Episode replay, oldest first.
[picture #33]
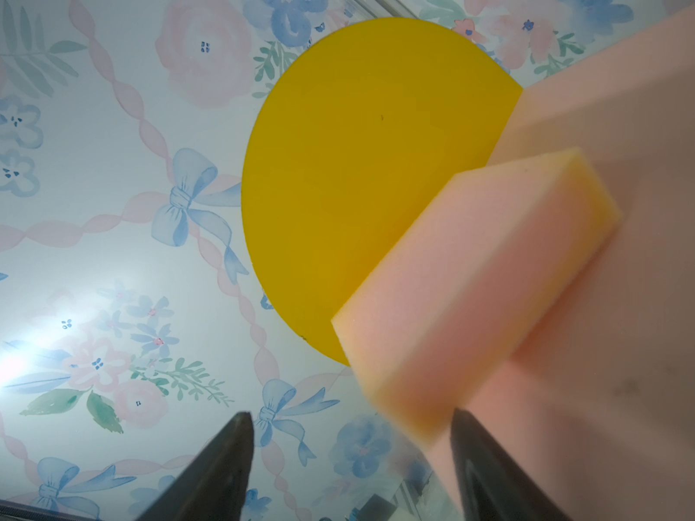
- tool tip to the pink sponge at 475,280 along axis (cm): 1.9
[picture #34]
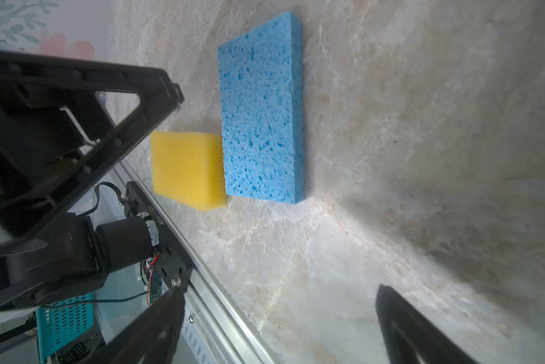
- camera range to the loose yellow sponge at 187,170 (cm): 21.0
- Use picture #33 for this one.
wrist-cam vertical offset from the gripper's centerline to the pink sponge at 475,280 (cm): up by 4.0
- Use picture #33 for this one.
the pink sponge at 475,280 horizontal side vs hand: right
